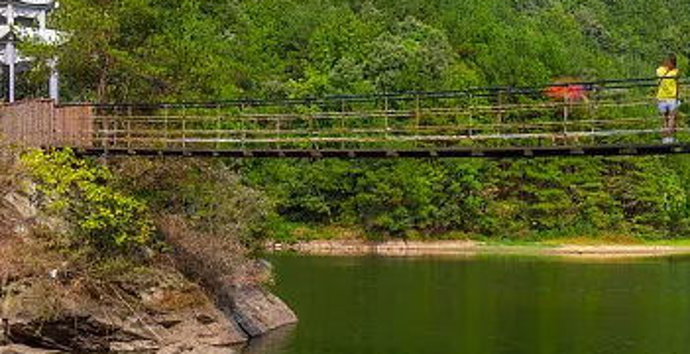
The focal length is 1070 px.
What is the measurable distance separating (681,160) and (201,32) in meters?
25.2

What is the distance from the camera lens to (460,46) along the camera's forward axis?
6165cm

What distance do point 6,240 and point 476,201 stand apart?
31.5m

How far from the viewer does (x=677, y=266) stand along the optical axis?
37205 mm

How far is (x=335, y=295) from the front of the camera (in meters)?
28.2

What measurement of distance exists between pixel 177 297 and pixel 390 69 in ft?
114

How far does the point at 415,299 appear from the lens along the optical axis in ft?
90.8

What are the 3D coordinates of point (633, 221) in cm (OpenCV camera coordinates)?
(1377, 211, 5069)

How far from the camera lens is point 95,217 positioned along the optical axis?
62.6 feet

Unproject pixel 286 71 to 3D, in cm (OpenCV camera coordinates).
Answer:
(-315, -563, 5734)

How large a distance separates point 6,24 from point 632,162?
116ft

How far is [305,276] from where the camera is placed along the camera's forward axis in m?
33.6

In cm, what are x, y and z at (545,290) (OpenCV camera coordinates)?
(560, 316, 2973)

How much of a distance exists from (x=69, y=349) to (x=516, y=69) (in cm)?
4227

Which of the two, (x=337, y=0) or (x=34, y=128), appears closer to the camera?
(x=34, y=128)

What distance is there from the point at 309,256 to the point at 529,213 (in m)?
12.7

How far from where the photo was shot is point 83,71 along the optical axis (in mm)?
21778

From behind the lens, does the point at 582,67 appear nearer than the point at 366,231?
No

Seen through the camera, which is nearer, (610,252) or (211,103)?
(211,103)

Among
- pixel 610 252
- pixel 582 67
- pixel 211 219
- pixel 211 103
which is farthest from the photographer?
pixel 582 67

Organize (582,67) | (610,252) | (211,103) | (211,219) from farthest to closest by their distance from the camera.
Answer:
(582,67), (610,252), (211,219), (211,103)

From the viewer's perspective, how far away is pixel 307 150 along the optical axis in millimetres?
16469

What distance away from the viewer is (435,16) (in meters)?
64.6
